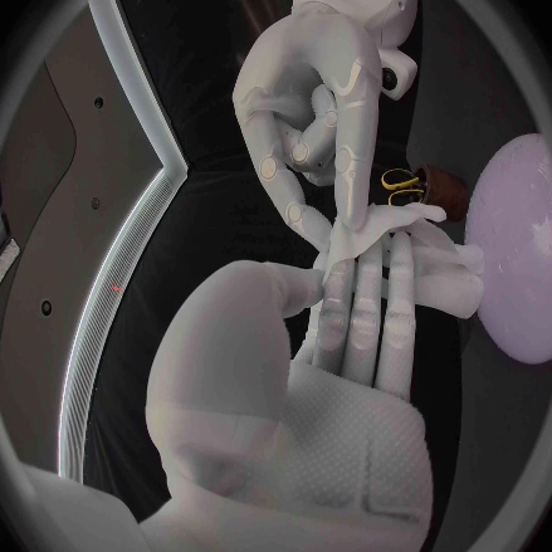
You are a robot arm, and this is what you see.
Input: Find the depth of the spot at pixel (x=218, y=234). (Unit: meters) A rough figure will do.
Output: 0.84 m, roughly.
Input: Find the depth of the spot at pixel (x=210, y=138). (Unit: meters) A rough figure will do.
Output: 1.06 m, roughly.
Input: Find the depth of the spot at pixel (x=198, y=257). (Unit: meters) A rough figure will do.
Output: 0.82 m, roughly.
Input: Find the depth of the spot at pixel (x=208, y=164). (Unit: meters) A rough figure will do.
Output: 1.20 m, roughly.
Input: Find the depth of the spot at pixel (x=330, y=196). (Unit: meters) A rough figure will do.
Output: 0.77 m, roughly.
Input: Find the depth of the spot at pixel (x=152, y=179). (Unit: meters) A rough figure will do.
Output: 1.02 m, roughly.
